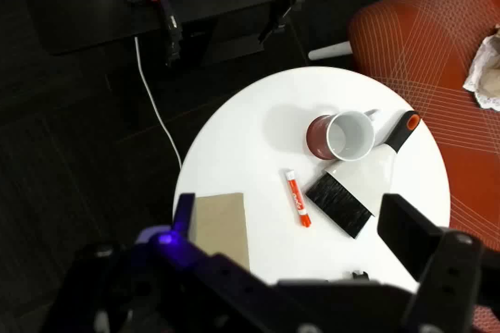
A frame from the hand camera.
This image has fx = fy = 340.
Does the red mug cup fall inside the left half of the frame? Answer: no
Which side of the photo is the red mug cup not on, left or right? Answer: left
